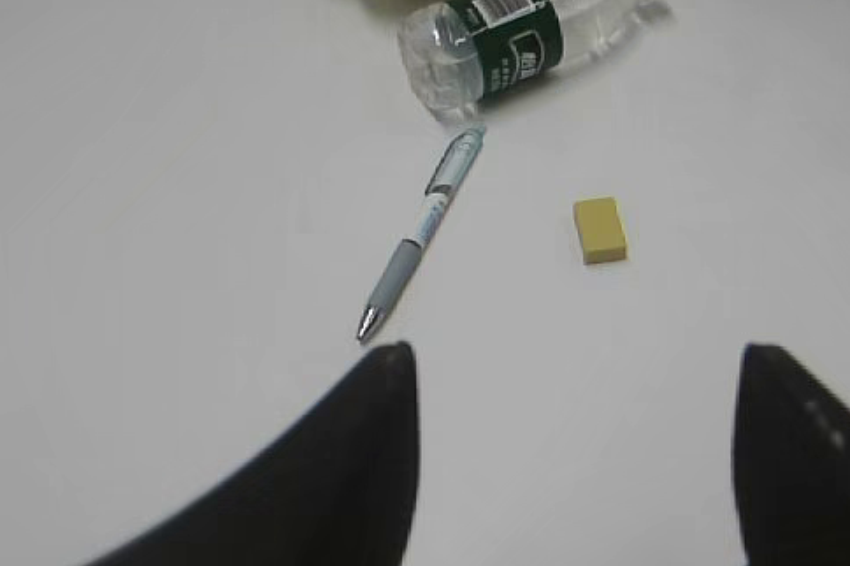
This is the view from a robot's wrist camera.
Query: 48 mm wide hole, the eraser near (x=596, y=215) pass or not
(yes/no)
Result: Yes.
